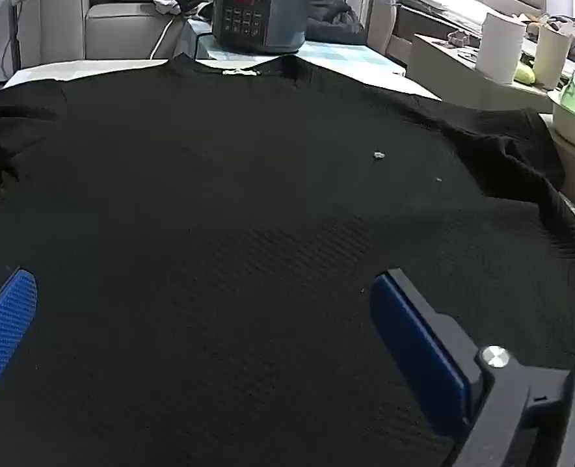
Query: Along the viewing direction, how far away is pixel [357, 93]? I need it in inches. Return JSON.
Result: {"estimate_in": 22.9}
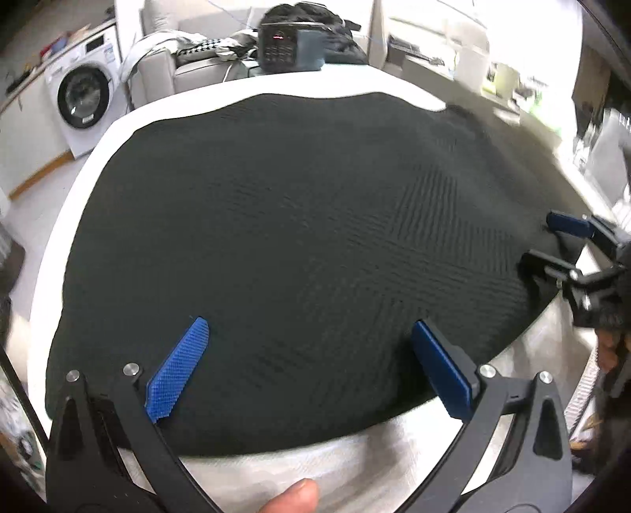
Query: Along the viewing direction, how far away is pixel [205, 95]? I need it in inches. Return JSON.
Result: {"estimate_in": 14.2}
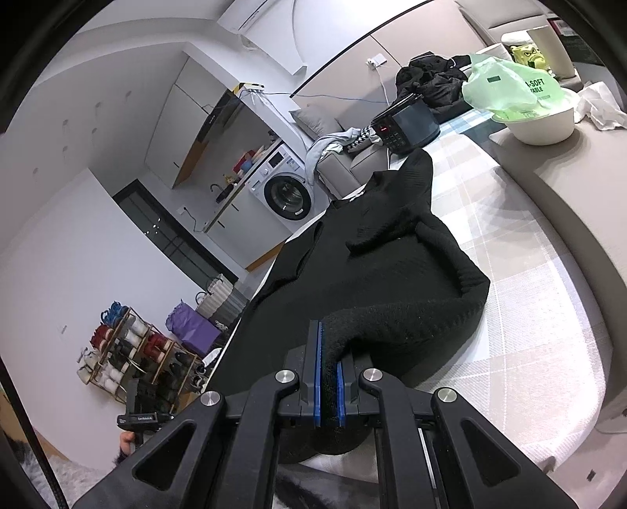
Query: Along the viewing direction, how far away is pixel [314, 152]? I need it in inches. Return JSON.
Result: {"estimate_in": 70.6}
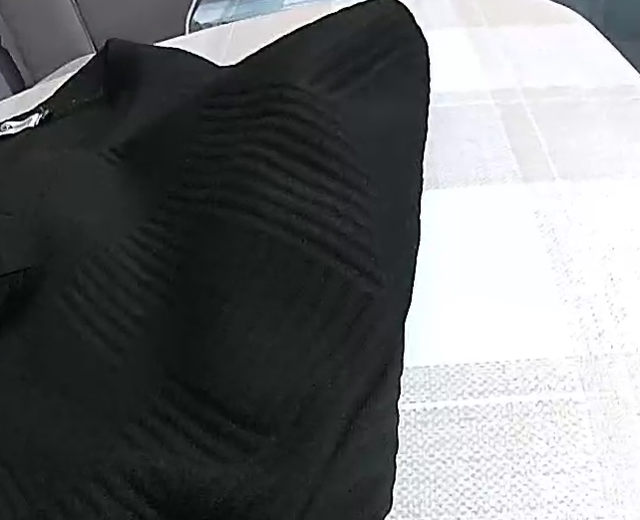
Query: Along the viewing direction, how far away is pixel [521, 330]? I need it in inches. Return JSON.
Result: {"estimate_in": 6.2}
